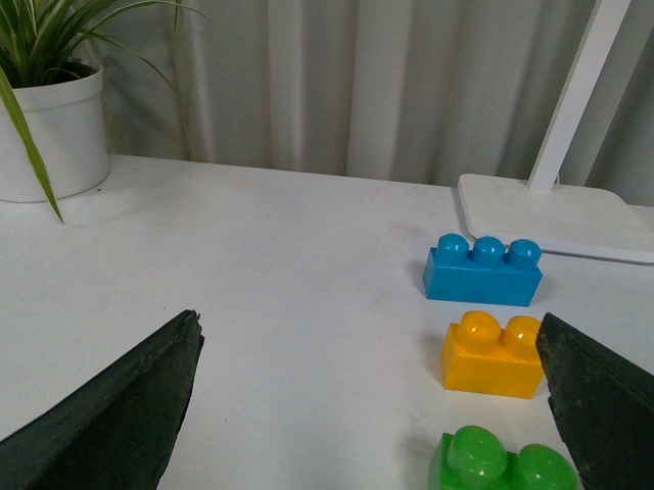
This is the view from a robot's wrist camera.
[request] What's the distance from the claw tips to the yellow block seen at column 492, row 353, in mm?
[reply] 205
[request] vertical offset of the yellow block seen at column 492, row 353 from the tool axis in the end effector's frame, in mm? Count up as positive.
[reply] -129
